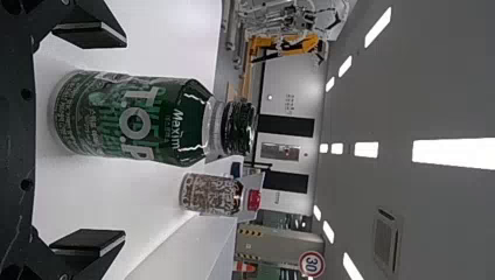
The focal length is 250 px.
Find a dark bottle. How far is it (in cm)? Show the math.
Position in the image: (127, 117)
Opposite edges: (150, 160), (157, 77)
Apparent span = √((157 − 150)² + (160 − 77)²) = 83 px
Real span ≈ 5.6 cm
Distance = focal length × real span / apparent span = 250 × 5.6 / 83 = 16.9 cm
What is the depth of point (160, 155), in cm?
16.7
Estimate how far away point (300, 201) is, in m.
7.277
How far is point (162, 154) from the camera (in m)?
0.165
